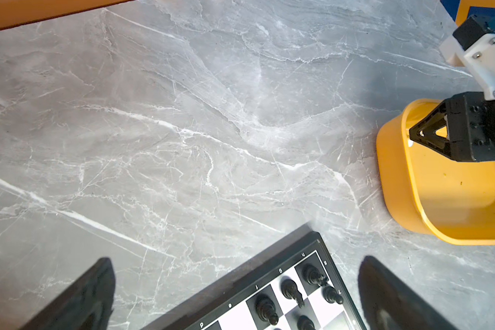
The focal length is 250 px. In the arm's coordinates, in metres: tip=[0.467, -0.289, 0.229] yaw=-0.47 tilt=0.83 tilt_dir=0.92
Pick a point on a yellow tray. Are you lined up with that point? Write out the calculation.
Yellow tray: pixel (475, 203)
Where the gripper would land if lowered vertically: (200, 242)
Offset right in the image ≈ 0.398 m
Offset up in the image ≈ 0.043 m
Image right, in the arm's axes = (cos(yaw), sin(yaw)) = (cos(-0.47), sin(-0.47)) = (0.892, -0.453)
Image up, in the arm's axes = (-sin(yaw), cos(yaw)) = (0.453, 0.892)
Move = offset right × image right + offset up × image up = 0.398 × (0.892, -0.453) + 0.043 × (0.453, 0.892) = (0.374, -0.142) m
New position = tip + move = (0.467, -0.289) + (0.374, -0.142) = (0.841, -0.431) m
Length of the move = √(0.374² + (-0.142)²) = 0.400 m
Lined up (within 0.02 m)? 0.400 ≥ 0.02, so no
